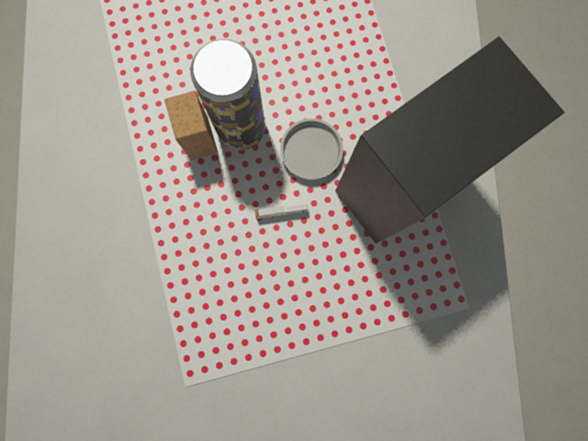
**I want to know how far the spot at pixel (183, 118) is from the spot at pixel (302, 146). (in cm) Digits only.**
13.0

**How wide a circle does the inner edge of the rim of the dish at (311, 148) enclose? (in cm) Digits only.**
6.0

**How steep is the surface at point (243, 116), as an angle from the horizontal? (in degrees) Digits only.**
90

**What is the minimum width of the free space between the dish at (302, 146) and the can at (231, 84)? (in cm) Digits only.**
2.1

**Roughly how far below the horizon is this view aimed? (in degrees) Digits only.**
81

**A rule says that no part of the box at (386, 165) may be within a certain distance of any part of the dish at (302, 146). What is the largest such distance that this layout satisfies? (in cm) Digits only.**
1.6

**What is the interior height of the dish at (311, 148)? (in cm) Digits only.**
1.0

